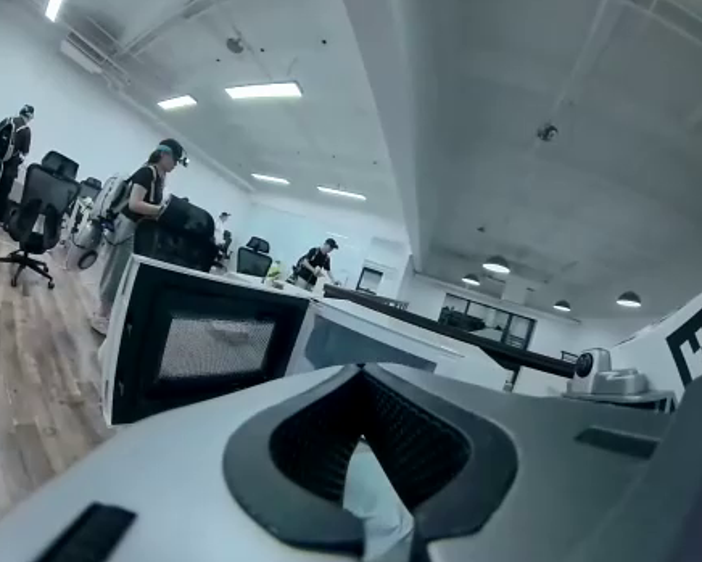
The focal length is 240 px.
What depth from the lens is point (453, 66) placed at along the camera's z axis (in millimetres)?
1599

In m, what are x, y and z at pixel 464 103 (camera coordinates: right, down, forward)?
(1.175, -1.787, 1.950)

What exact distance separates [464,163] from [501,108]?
0.939 meters

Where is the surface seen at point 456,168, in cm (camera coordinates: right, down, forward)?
(144.1, -150.7, 290.9)

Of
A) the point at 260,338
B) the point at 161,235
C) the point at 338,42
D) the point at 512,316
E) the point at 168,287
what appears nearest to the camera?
the point at 168,287

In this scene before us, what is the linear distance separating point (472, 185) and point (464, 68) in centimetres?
179.8

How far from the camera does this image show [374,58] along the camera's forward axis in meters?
0.922

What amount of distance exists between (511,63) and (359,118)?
6.923 feet

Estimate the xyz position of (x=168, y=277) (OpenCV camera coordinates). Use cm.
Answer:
(-23.2, 0.1, 26.9)

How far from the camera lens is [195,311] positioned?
32.0cm

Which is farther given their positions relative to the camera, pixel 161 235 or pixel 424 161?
pixel 424 161

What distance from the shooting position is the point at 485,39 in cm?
127.4

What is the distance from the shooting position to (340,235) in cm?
539.9

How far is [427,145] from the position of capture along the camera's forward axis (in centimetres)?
195.6

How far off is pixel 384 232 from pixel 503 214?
2.612 metres

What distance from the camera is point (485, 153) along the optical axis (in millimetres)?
2478

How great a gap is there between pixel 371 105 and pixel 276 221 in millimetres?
3496

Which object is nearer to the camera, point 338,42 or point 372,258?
point 338,42

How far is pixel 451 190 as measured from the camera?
3335mm

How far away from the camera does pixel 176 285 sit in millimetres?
283

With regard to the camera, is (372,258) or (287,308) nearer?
(287,308)

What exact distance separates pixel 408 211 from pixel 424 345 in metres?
2.705

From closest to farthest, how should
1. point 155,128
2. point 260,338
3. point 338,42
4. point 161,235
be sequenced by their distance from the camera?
point 260,338, point 161,235, point 338,42, point 155,128
